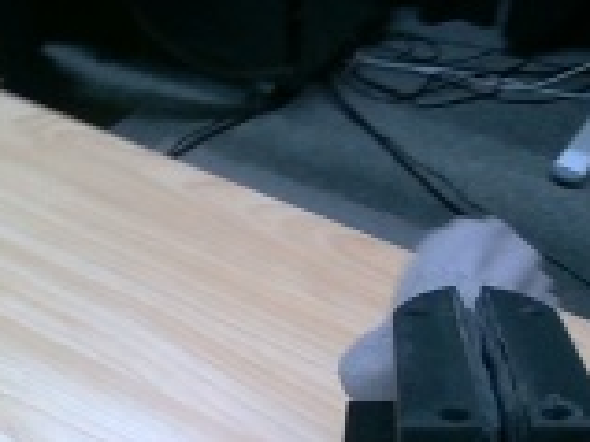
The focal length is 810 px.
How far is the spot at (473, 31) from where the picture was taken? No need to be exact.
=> Somewhere near 217 cm.
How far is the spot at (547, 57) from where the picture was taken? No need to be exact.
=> Somewhere near 206 cm.
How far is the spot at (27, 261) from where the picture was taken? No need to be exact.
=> Somewhere near 41 cm.
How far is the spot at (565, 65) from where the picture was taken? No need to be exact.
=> Somewhere near 203 cm.
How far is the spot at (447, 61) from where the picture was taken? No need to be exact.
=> Somewhere near 203 cm.
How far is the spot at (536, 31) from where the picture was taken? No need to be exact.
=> Somewhere near 209 cm.
